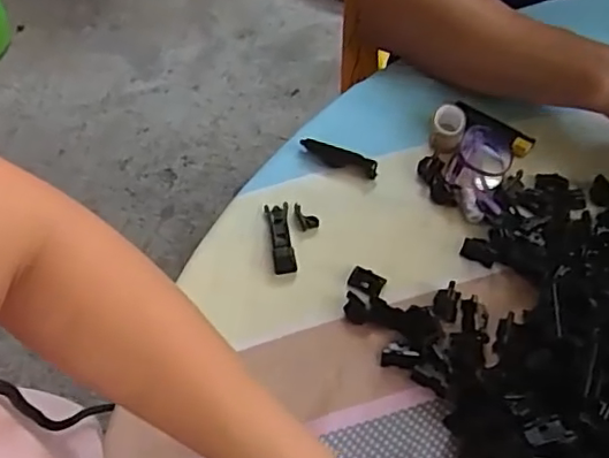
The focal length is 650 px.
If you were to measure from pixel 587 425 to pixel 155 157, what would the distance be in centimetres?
140.9

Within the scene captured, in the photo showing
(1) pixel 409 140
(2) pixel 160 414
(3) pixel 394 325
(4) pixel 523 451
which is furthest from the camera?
(1) pixel 409 140

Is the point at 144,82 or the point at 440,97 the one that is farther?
the point at 144,82

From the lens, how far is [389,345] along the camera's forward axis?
0.49 meters

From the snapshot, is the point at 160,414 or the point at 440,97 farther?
the point at 440,97

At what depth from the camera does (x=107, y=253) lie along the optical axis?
328 millimetres

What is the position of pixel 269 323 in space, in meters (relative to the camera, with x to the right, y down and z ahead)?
(-0.027, 0.074, 0.512)

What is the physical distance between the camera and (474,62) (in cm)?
58.1

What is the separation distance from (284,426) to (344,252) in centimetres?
23.2

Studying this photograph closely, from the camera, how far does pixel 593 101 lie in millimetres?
537

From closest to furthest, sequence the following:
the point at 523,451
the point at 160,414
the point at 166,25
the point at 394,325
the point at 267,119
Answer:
the point at 160,414 < the point at 523,451 < the point at 394,325 < the point at 267,119 < the point at 166,25

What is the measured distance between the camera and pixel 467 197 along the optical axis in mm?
548

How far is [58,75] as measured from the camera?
1.90m

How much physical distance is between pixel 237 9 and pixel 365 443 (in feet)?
5.56

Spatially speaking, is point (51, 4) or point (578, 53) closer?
point (578, 53)

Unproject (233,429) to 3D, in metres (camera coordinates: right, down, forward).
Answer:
(-0.035, 0.100, 0.326)

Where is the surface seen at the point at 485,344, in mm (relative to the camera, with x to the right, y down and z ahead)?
(136, 87, 487)

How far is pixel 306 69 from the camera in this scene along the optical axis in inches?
70.22

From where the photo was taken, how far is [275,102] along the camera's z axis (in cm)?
171.3

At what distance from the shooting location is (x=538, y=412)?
1.444ft

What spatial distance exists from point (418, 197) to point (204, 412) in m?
0.31

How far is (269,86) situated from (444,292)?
1.34m

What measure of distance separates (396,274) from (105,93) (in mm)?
1510
